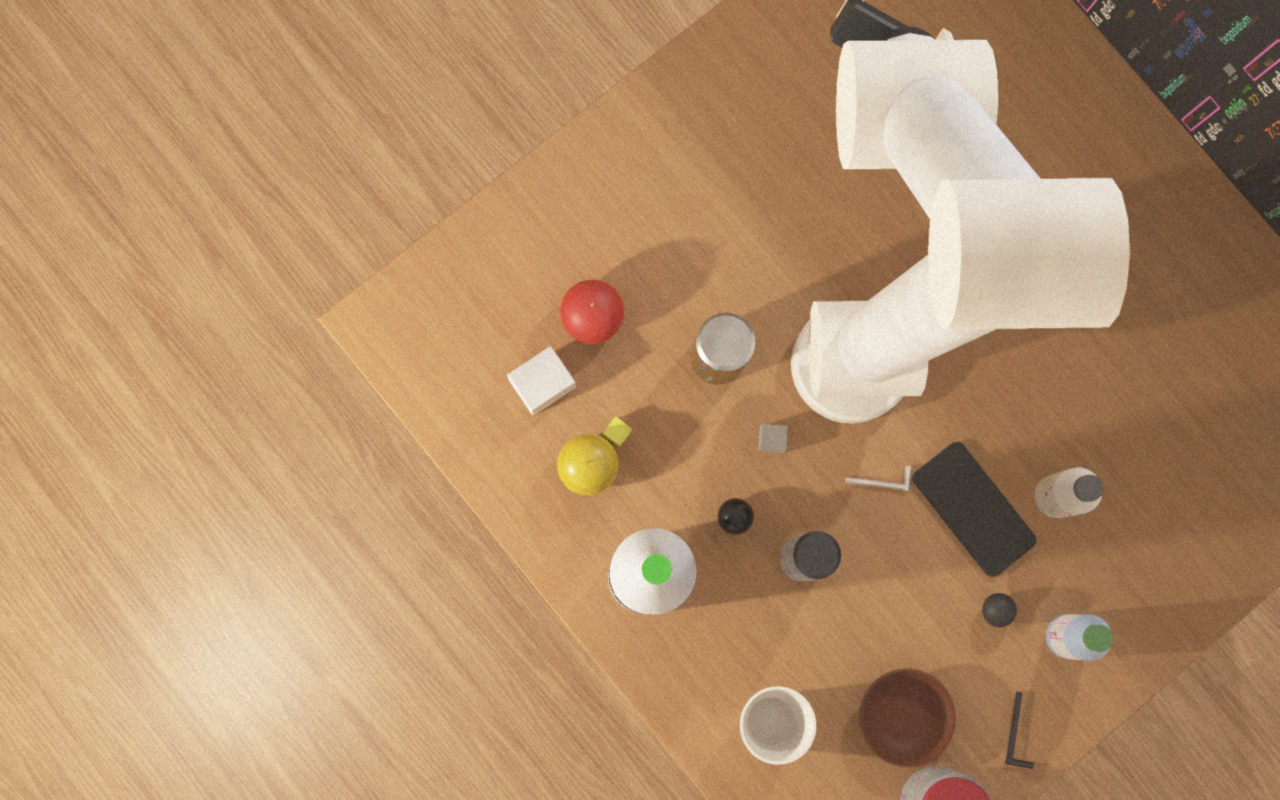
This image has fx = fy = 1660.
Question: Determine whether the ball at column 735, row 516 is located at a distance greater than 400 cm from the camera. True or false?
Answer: false

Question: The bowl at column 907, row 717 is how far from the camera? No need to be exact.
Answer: 192 cm

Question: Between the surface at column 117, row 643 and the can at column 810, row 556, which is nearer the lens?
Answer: the can at column 810, row 556

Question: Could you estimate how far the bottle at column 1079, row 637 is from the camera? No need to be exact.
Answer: 184 cm

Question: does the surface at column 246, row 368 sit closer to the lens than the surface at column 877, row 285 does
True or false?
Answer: false

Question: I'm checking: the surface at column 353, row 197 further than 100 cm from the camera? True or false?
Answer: true

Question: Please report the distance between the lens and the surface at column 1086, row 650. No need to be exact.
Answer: 184 cm

